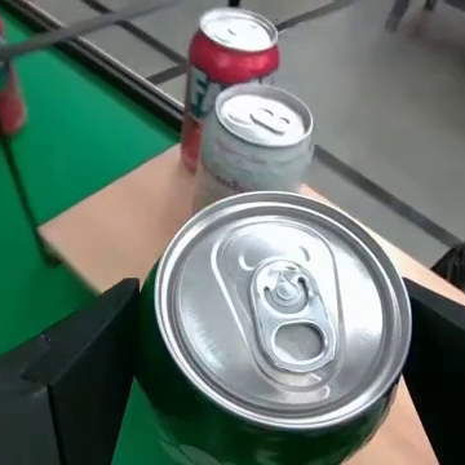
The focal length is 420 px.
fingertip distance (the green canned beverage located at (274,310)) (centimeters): 2.5
